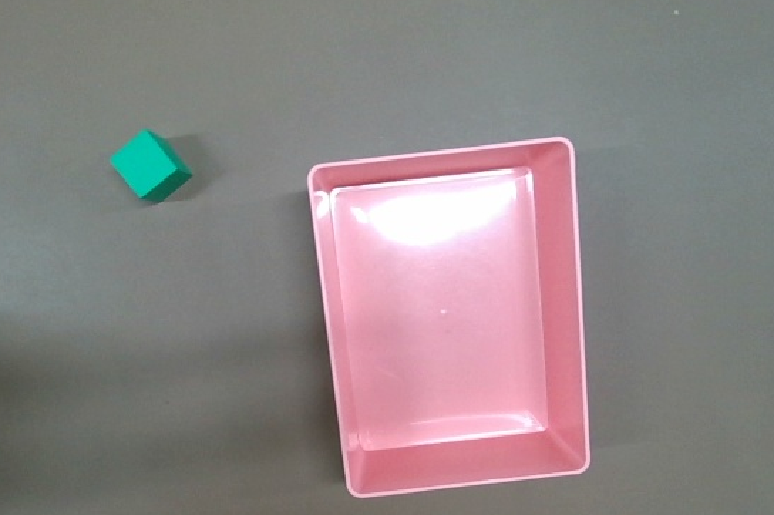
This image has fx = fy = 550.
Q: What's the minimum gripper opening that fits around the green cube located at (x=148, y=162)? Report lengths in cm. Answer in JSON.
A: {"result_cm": 5.5}
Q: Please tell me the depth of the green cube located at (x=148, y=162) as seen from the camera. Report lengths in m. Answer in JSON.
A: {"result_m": 0.538}
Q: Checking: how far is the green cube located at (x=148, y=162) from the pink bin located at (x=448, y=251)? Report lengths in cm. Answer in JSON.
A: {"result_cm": 31.9}
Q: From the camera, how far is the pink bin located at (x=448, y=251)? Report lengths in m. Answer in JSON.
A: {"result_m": 0.602}
